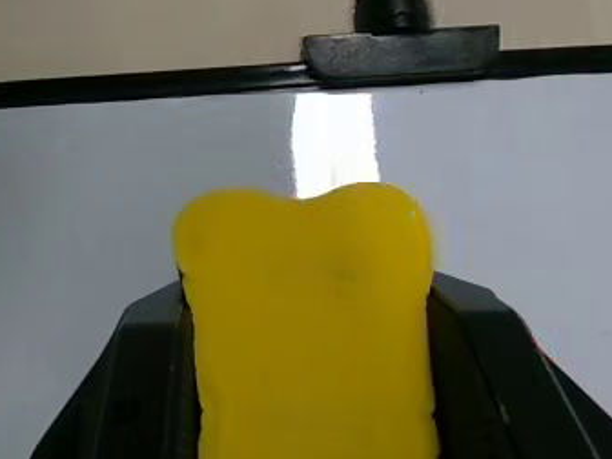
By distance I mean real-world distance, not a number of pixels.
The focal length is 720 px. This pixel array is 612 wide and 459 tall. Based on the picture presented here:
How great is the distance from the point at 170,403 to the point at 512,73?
0.09 meters

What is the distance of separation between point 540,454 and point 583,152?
73 mm

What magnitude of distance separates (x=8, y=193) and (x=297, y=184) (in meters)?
0.05

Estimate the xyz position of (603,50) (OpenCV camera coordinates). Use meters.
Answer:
(0.051, -0.031, 0.130)

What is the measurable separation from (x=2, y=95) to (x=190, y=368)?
0.222 ft

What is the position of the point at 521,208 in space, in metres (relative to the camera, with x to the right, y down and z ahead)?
(0.035, -0.003, 0.121)

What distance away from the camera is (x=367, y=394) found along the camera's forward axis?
80 mm

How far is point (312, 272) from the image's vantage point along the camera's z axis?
87 mm

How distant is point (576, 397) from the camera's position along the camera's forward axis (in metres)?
0.07

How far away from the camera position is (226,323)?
0.08 metres

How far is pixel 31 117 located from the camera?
0.384 feet

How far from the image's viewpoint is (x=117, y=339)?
7.7 cm

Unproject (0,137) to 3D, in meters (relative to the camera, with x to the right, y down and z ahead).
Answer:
(-0.051, -0.015, 0.116)

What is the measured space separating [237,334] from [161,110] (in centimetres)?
5.2

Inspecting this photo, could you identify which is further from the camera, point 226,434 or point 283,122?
point 283,122

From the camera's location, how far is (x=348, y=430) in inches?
3.06

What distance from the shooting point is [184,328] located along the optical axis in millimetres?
81

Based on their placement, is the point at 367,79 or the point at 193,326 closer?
the point at 193,326

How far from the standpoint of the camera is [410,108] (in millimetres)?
125

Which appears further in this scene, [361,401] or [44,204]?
[44,204]
